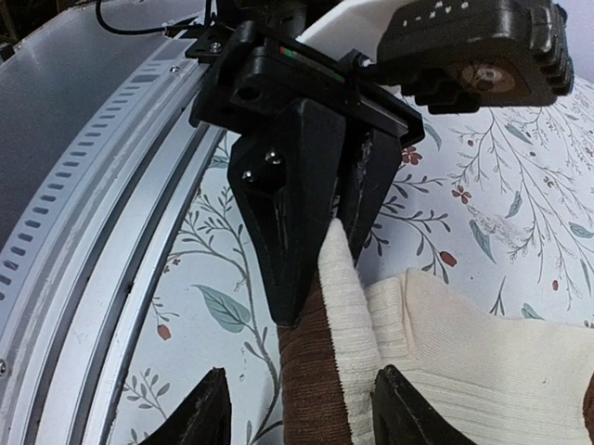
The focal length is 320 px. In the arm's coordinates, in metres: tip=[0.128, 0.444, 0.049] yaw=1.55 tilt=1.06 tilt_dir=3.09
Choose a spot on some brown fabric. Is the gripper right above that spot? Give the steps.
Brown fabric: pixel (316, 421)
Going straight down, the gripper lands at: (302, 382)
Error right in the image ≈ 0.003 m
Error up in the image ≈ -0.013 m
Image right, in the arm's axes = (cos(yaw), sin(yaw)) = (cos(1.55), sin(1.55)) = (0.021, 1.000)
Image up, in the arm's axes = (-sin(yaw), cos(yaw)) = (-1.000, 0.021)
Move = error right * image right + error up * image up = 0.003 * (0.021, 1.000) + (-0.013) * (-1.000, 0.021) = (0.013, 0.003) m
New position = tip + move = (0.128, 0.444) + (0.013, 0.003) = (0.141, 0.447) m
Distance to move = sqrt(0.013^2 + 0.003^2) = 0.013 m
Lined up (within 0.02 m)? 0.013 < 0.02, so yes
